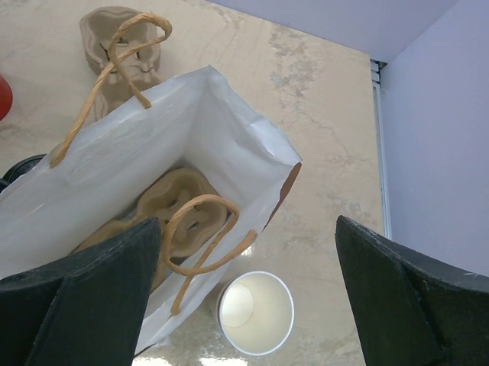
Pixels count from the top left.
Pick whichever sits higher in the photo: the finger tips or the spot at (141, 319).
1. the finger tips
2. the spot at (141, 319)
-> 1
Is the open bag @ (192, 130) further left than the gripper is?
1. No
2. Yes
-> 2
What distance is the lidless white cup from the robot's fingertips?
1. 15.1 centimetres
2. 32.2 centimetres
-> 2
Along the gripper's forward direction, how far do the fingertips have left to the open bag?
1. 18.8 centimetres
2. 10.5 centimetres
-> 1
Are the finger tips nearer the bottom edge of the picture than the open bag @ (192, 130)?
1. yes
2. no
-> 1
